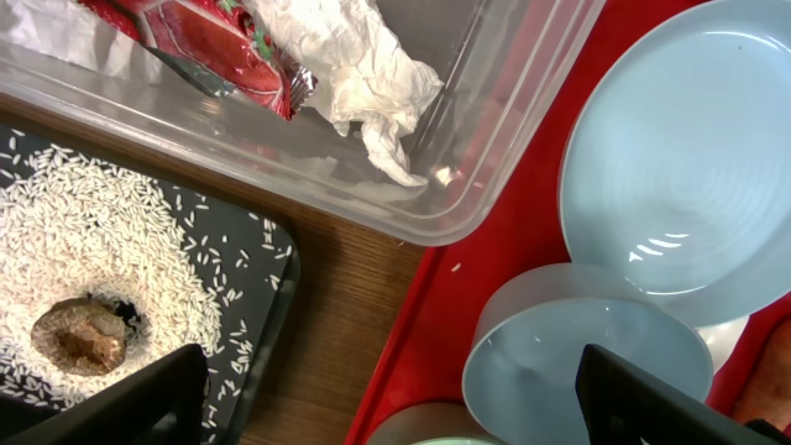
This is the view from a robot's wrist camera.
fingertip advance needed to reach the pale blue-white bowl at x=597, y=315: 5 inches.
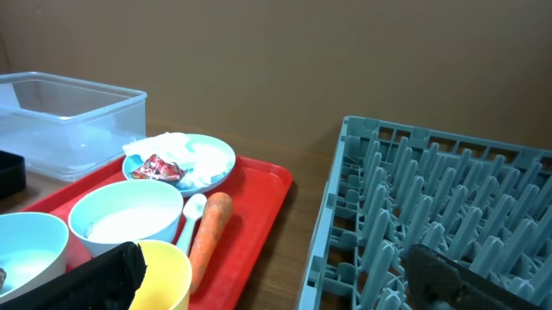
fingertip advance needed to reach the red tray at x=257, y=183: 14 inches.
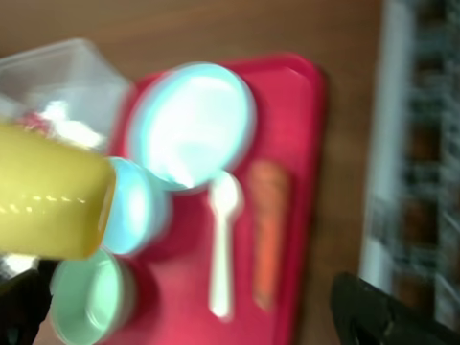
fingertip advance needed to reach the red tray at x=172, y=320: 7 inches.
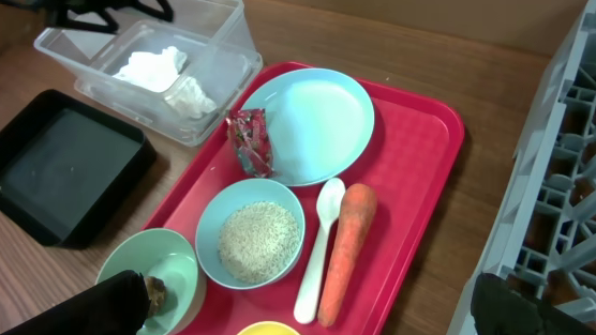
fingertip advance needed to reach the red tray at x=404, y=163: 12 inches.
